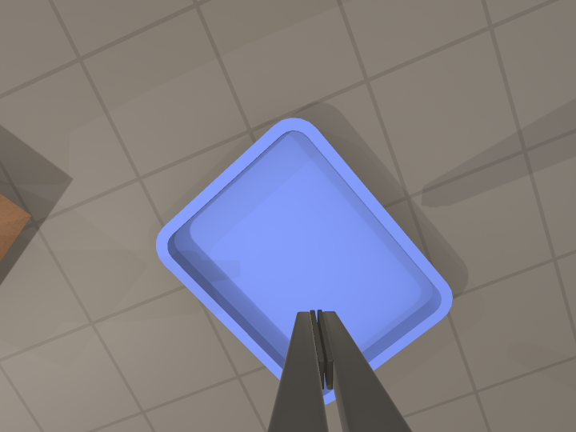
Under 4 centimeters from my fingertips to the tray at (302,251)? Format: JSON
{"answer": false}
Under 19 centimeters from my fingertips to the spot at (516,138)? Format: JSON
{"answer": true}
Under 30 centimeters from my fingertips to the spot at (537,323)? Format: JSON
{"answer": true}
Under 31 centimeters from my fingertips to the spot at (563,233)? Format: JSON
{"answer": true}
